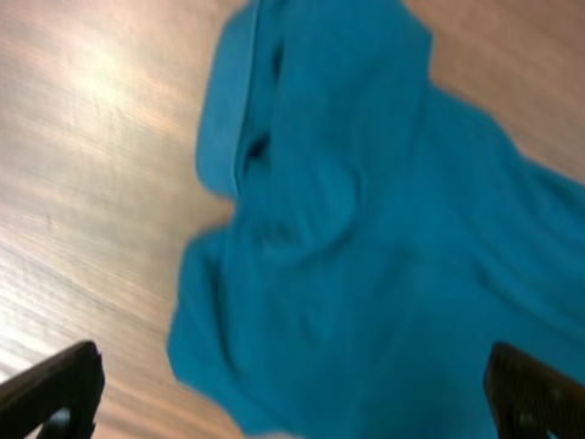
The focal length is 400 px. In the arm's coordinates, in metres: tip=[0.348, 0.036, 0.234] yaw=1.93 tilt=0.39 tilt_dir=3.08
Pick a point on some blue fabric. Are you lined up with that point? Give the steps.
Blue fabric: pixel (411, 249)
Going straight down, the gripper lands at: (248, 233)
Offset right in the image ≈ 0.149 m
Offset up in the image ≈ -0.019 m
Image right, in the arm's axes = (cos(yaw), sin(yaw)) = (cos(1.93), sin(1.93)) = (-0.352, 0.936)
Image up, in the arm's axes = (-sin(yaw), cos(yaw)) = (-0.936, -0.352)
Move = offset right × image right + offset up × image up = 0.149 × (-0.352, 0.936) + (-0.019) × (-0.936, -0.352) = (-0.035, 0.146) m
Goal = tip + move = (0.348, 0.036) + (-0.035, 0.146) = (0.313, 0.182) m
Distance to move = √((-0.035)² + 0.146²) = 0.150 m
Lined up (within 0.02 m)? 0.150 ≥ 0.02, so no
